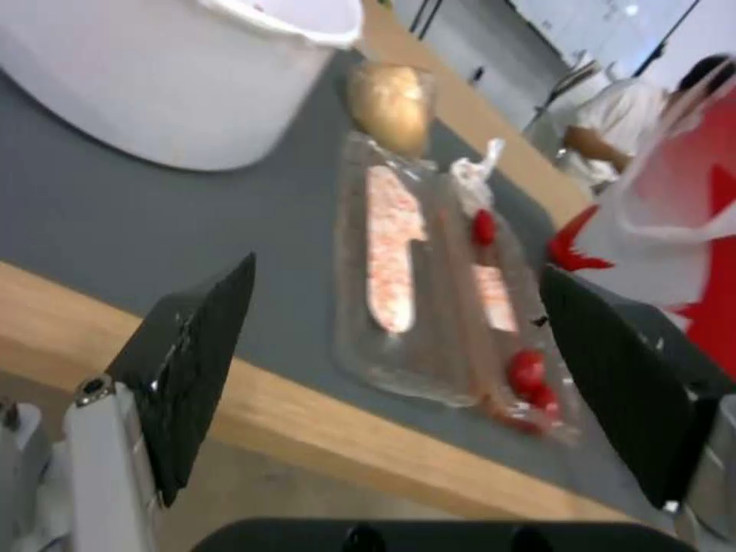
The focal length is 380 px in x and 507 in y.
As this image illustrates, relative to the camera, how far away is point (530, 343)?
1.073ft

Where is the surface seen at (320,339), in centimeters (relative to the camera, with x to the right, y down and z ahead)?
(-2.8, 2.8, 22.2)

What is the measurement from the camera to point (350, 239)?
283 millimetres

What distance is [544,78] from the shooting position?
10.161 ft

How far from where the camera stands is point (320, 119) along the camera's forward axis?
1.130ft

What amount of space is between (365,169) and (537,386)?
0.651 feet

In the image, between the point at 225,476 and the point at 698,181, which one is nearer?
the point at 698,181

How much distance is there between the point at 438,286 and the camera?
1.041 ft

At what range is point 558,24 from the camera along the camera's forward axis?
9.056ft

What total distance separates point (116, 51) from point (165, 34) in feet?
0.080

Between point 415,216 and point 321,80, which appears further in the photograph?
point 321,80

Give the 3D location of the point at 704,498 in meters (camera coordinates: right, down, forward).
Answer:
(0.066, 0.032, 0.072)

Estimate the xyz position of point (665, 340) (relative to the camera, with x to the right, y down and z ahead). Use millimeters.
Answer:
(68, 11, 84)

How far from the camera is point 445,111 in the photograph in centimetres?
58.6

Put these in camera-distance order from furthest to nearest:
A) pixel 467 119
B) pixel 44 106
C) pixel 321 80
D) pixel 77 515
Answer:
pixel 467 119, pixel 321 80, pixel 44 106, pixel 77 515

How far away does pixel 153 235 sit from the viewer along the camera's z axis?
0.191 metres

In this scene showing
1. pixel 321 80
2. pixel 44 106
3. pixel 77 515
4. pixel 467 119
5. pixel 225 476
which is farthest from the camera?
pixel 225 476

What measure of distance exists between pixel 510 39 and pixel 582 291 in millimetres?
3338

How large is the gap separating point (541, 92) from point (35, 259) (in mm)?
3622

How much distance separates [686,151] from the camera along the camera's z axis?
0.366 metres

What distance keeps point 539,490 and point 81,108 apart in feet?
1.088

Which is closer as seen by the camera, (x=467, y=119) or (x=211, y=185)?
(x=211, y=185)

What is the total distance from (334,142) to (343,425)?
20.5cm
